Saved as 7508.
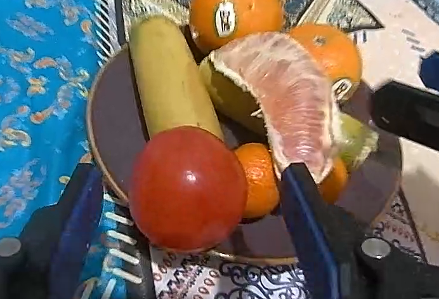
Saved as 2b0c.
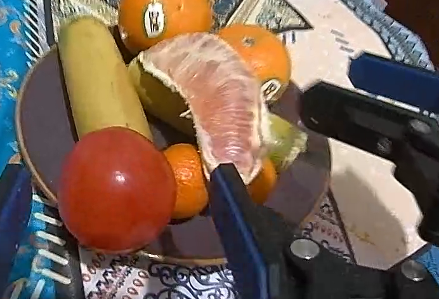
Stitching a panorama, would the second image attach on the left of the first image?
no

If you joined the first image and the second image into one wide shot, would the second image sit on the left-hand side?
no

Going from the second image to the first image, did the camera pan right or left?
left

